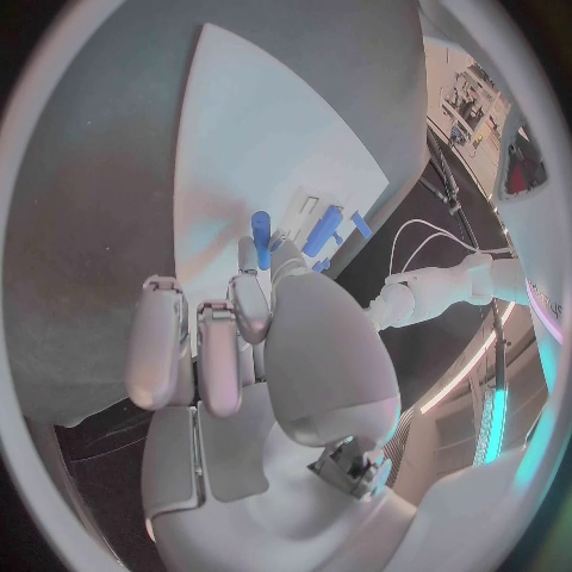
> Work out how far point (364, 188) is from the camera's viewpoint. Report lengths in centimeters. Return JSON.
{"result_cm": 22.6}
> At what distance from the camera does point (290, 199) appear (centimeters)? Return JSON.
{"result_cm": 14.8}
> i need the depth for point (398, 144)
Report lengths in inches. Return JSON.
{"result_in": 7.4}
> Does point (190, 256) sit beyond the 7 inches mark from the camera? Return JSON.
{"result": false}
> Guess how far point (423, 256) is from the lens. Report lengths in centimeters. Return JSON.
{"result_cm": 56.0}
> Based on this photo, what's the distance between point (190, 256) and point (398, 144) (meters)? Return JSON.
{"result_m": 0.333}
